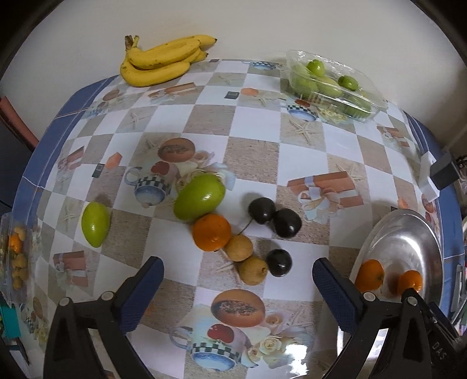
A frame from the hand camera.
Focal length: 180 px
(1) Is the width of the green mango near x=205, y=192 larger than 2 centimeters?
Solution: Yes.
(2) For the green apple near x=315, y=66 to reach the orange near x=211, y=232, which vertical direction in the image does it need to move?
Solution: down
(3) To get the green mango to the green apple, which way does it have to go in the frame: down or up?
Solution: up
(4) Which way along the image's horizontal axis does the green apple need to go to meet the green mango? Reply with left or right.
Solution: left
